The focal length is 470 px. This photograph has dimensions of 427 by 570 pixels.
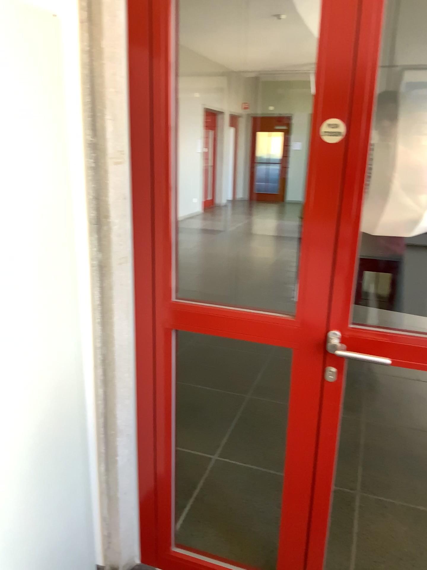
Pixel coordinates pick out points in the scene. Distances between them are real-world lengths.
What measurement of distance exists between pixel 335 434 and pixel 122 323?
0.99 metres

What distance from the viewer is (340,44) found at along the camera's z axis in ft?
3.83

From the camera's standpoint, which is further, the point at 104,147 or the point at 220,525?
the point at 220,525

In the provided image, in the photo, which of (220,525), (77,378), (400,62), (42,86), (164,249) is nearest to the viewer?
(400,62)

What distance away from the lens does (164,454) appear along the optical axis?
1692 millimetres

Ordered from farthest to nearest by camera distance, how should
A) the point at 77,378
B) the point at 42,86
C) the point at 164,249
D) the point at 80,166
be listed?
the point at 77,378 → the point at 164,249 → the point at 80,166 → the point at 42,86

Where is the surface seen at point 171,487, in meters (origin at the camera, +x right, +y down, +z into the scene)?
(-0.19, 0.97, 2.20)

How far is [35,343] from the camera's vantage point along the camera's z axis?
1.33m

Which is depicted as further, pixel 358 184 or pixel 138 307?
pixel 138 307

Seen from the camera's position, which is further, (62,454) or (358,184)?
(62,454)

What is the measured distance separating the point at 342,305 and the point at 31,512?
3.60 ft

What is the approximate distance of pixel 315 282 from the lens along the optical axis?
134 cm

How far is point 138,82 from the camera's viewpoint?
4.45 feet

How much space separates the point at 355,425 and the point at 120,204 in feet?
6.86

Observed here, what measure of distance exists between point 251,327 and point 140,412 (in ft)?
1.68

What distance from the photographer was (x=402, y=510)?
2174 millimetres

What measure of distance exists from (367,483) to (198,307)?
1.47 metres

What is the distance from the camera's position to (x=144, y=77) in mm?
1344

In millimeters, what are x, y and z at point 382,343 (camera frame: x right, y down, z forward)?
(468, 176, 1302)

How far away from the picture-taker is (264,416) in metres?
2.87

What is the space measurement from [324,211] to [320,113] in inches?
9.9

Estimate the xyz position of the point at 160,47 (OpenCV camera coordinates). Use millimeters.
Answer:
(-145, -639, 1305)

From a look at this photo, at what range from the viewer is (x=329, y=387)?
4.55 feet
